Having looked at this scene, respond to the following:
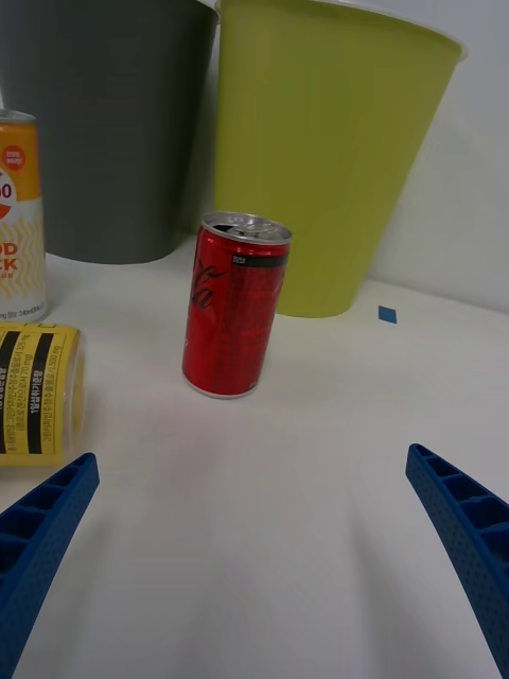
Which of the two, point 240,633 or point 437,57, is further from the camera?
point 437,57

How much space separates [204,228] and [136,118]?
0.188 m

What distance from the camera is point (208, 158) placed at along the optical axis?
0.476 meters

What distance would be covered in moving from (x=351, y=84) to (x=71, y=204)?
0.831 ft

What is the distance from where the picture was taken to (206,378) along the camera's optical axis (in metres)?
0.255

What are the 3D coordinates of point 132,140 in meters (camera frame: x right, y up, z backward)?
(-0.103, 0.170, -0.352)

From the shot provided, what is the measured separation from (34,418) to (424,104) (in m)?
0.333

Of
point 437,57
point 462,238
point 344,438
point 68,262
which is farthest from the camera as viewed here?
point 462,238

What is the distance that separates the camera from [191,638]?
0.476 ft

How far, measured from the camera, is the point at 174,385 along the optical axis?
0.267m

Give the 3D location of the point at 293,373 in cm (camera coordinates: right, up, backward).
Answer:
(2.9, -2.4, -30.4)

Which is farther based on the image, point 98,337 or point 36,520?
point 98,337

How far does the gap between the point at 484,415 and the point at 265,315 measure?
0.187 metres

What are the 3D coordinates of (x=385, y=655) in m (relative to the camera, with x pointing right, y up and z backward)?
(0.049, -0.116, -0.152)

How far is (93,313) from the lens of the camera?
0.324m

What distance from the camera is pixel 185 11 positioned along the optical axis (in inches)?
12.35

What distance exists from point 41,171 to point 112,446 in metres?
0.269

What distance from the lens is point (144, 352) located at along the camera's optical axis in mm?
291

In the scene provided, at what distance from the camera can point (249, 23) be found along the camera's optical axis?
0.287m

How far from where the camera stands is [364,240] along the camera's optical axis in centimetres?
36.7

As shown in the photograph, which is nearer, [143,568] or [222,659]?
[222,659]

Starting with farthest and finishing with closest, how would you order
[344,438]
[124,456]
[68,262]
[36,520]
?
[68,262] → [344,438] → [124,456] → [36,520]

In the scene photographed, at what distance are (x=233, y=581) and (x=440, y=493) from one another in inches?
3.71
